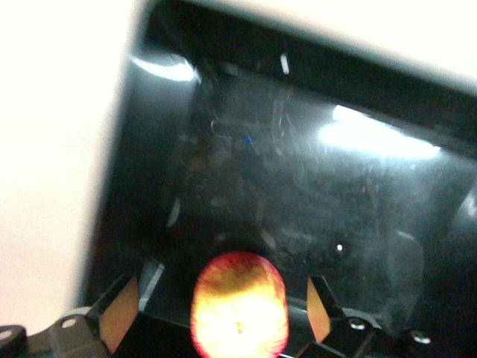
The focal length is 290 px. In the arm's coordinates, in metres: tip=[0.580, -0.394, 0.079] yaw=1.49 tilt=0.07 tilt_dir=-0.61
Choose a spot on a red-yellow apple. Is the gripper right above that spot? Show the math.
Red-yellow apple: at (240, 304)
Going straight down, the gripper lands at: (229, 258)
Offset right in the image ≈ 0.009 m
Offset up in the image ≈ -0.017 m
Image right, in the arm's axes = (cos(yaw), sin(yaw)) = (cos(1.49), sin(1.49)) = (0.081, 0.997)
Image up, in the arm's axes = (-sin(yaw), cos(yaw)) = (-0.997, 0.081)
Move = offset right * image right + offset up * image up = 0.009 * (0.081, 0.997) + (-0.017) * (-0.997, 0.081) = (0.018, 0.008) m
New position = tip + move = (0.580, -0.394) + (0.018, 0.008) = (0.598, -0.386) m
Distance to move = sqrt(0.018^2 + 0.008^2) = 0.01970 m
Lined up (within 0.02 m)? 0.01970 < 0.02, so yes
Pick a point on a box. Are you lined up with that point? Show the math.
Box: at (298, 186)
Going straight down, the gripper lands at: (229, 258)
Offset right in the image ≈ 0.054 m
Offset up in the image ≈ 0.047 m
Image right, in the arm's axes = (cos(yaw), sin(yaw)) = (cos(1.49), sin(1.49)) = (0.081, 0.997)
Image up, in the arm's axes = (-sin(yaw), cos(yaw)) = (-0.997, 0.081)
Move = offset right * image right + offset up * image up = 0.054 * (0.081, 0.997) + 0.047 * (-0.997, 0.081) = (-0.042, 0.058) m
New position = tip + move = (0.580, -0.394) + (-0.042, 0.058) = (0.538, -0.336) m
Distance to move = sqrt((-0.042)^2 + 0.058^2) = 0.072 m
Lined up (within 0.02 m)? 0.072 >= 0.02, so no
